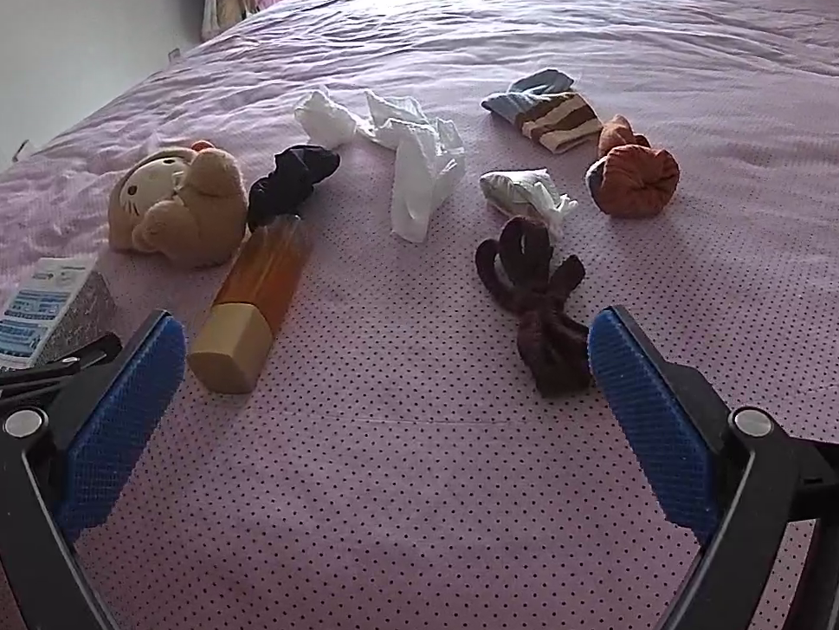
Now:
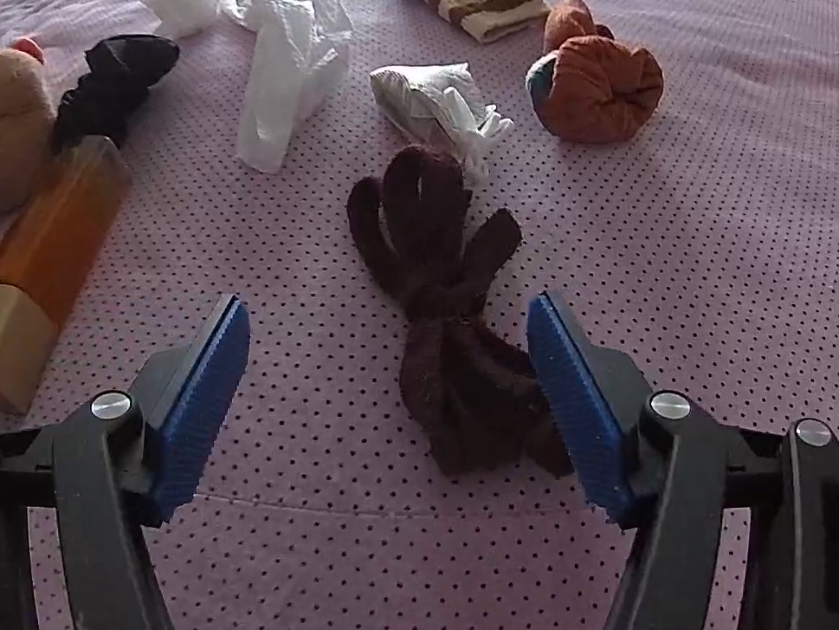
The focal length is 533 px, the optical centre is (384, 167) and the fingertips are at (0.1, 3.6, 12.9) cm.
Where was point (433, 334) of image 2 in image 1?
[535, 318]
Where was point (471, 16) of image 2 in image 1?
[547, 134]
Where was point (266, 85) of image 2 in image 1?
[409, 185]
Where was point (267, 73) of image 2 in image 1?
[408, 177]
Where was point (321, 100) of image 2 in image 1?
[447, 196]
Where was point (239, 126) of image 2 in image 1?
[391, 212]
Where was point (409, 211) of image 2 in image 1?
[516, 256]
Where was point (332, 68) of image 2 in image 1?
[453, 174]
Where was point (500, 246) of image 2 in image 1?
[573, 275]
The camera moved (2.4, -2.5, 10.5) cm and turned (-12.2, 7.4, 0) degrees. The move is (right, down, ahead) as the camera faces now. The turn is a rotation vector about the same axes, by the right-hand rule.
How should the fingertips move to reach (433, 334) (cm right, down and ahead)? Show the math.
Match in image 1: (535, 318)
Lens distortion: small
Without the rotation = (535, 318) rotated by (12.2, -7.4, 0) degrees = (459, 198)
Parallax in y = 198 - 334 = -136 px
Pixels from centre = 198 - 167 = 31 px
Depth = (focal length × move down - pixels from centre × move ahead) / parallax = (533 × (-2.5) - 31 × 10.5) / (-136) = (-1332.5 - 325.5) / (-136) = -1658 / (-136) = 12.2 cm
Right of the camera ≈ 1.2 cm
Down from the camera ≈ 4.0 cm
From the fingertips = (right, down, depth) - fingertips = (1.2, 4.0, 12.2) - (0.1, 3.6, 12.9) = (1.1, 0.4, -0.7) cm
Between the fingers? yes
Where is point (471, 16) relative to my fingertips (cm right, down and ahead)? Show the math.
Match in image 1: (547, 134)
Lens distortion: small
Without the rotation = (547, 134) rotated by (12.2, -7.4, 0) degrees = (478, 19)
Parallax in x = 478 - 471 = 7 px, too small to triangulate
Estimated depth ≈ 28.0 cm
Right of the camera ≈ 4.7 cm
Down from the camera ≈ -8.2 cm
From the fingertips = (right, down, depth) - fingertips = (4.7, -8.2, 28.0) - (0.1, 3.6, 12.9) = (4.6, -11.8, 15.1) cm
Between the fingers? no
